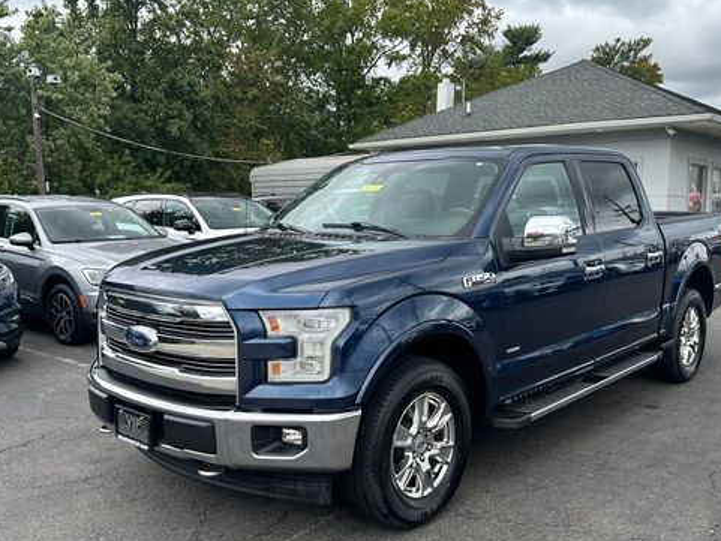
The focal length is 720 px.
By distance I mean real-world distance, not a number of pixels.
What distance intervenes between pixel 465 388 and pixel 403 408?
64 centimetres

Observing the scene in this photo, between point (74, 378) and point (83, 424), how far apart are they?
1425 mm

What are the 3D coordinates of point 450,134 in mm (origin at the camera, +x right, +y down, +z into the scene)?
(2616, -3965, 21053)

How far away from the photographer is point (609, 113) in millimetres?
18400

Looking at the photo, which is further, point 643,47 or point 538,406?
point 643,47

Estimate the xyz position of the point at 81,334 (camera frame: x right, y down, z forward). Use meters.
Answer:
(-2.97, 0.69, 7.63)

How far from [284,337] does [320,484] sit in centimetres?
66

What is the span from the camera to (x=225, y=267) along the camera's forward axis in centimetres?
350

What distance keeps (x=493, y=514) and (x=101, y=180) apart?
3064cm

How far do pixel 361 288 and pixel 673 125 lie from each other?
1637 cm

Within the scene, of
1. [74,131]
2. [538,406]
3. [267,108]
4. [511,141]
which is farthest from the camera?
[267,108]

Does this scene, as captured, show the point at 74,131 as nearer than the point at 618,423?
No

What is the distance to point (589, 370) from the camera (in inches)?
187

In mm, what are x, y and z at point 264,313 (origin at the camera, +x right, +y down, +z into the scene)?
(-416, 189, 3114)

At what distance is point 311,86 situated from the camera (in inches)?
1747

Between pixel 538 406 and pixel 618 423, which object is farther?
pixel 618 423

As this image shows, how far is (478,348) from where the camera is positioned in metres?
3.72

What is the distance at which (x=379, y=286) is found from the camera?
130 inches

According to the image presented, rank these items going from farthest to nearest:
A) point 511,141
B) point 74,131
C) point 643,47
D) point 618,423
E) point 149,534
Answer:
point 643,47, point 74,131, point 511,141, point 618,423, point 149,534

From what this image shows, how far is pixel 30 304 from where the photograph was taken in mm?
8341

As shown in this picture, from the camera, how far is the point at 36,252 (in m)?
8.16

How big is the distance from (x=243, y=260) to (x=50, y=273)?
5.12m

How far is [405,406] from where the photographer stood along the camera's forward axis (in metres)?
3.38
